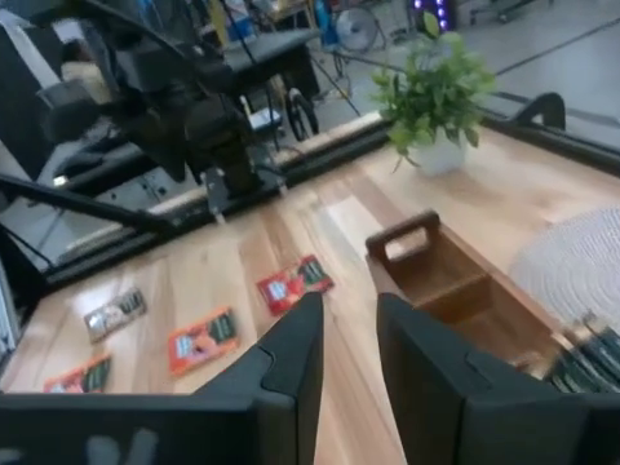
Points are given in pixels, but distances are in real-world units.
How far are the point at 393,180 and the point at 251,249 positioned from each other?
216 millimetres

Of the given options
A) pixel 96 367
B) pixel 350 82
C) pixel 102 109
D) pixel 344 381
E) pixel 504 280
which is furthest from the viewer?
pixel 350 82

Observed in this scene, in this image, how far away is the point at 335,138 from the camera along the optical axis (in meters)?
0.728

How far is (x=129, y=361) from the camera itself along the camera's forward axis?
1.472 ft

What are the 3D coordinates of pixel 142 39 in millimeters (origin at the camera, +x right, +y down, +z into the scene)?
(-151, -175, 379)

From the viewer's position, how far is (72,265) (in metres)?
0.666

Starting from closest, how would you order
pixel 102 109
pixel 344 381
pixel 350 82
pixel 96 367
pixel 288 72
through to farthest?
pixel 344 381
pixel 102 109
pixel 96 367
pixel 288 72
pixel 350 82

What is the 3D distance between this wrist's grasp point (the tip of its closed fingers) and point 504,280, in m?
0.233

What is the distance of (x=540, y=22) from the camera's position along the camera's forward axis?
375.9 cm

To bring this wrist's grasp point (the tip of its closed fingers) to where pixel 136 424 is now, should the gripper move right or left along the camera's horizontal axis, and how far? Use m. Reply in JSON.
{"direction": "left", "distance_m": 0.026}

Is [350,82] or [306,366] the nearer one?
[306,366]

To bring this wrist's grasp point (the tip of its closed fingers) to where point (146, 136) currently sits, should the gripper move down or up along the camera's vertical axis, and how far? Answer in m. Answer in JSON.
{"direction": "up", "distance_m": 0.113}

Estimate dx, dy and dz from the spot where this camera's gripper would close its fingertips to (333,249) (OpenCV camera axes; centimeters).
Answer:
(1.7, 0.1, 38.5)

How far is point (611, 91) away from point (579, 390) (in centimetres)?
281.2

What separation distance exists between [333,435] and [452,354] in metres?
0.263

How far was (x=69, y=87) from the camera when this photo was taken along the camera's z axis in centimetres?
37.5

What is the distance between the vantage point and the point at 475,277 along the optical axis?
0.315 m

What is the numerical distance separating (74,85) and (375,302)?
339 millimetres

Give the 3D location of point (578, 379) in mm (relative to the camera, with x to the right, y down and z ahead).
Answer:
(141, 77, 218)

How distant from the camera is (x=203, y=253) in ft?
1.935

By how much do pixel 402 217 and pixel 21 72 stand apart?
13.354 feet

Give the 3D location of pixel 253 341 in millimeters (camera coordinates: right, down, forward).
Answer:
(-55, 107, 411)

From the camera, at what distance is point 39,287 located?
2.125ft

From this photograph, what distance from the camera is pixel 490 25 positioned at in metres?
4.186

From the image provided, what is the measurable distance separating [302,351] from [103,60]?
1.310 ft

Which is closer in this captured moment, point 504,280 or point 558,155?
point 504,280
